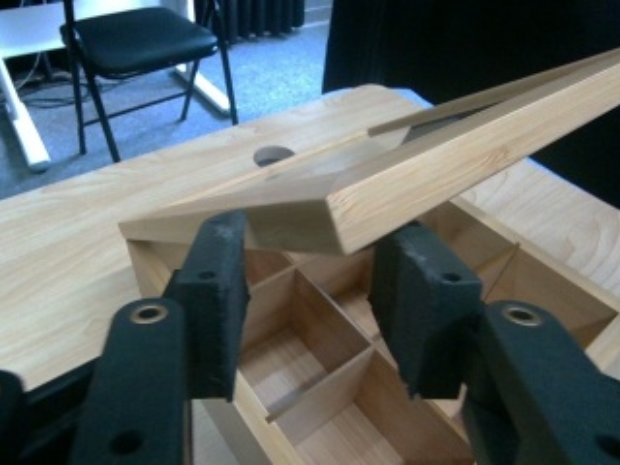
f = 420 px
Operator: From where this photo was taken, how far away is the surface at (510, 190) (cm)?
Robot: Roughly 47 cm.
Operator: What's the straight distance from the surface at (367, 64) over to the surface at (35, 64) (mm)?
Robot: About 1461 mm.
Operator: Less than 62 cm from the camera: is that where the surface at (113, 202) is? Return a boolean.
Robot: True
